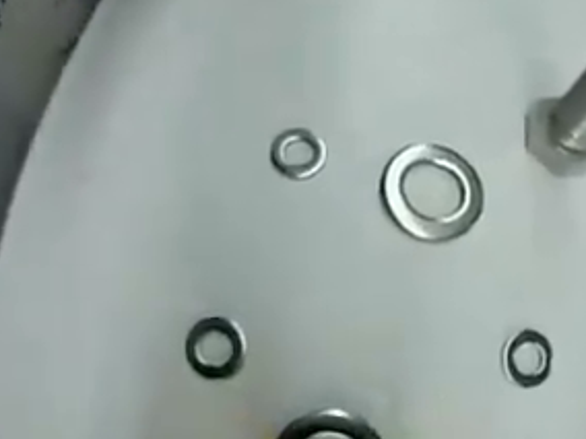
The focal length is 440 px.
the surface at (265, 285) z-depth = 5.4 in
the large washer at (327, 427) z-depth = 4.6 in
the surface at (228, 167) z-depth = 6.0 in
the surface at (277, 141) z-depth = 6.2 in
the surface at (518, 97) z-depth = 6.3 in
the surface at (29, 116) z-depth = 6.9 in
